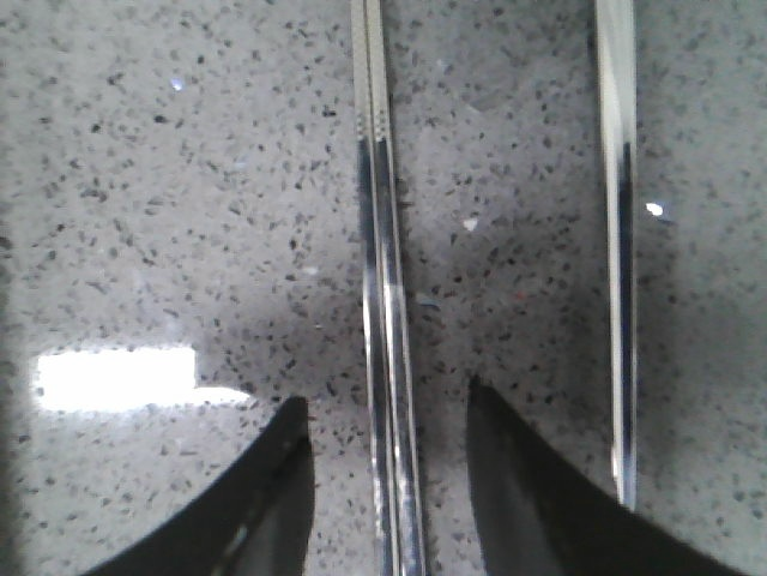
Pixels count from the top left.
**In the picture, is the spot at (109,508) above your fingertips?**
no

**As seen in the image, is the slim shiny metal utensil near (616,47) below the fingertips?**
no

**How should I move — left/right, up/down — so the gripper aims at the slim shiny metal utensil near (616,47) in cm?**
right: 5.3, up: 7.2

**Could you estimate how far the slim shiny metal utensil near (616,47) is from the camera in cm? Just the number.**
14.3

